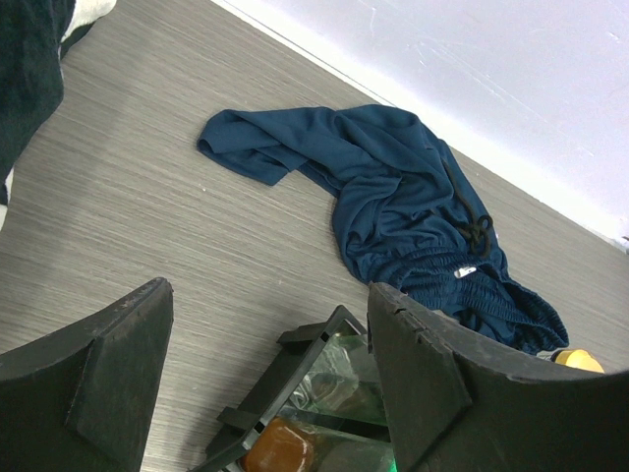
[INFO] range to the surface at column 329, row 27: 52.2 cm.
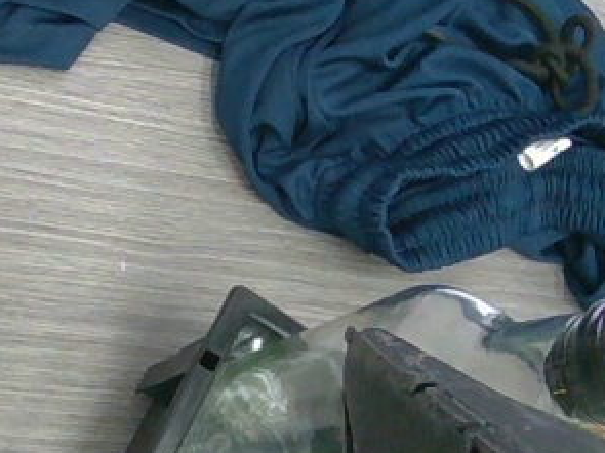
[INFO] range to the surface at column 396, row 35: 45.4 cm.
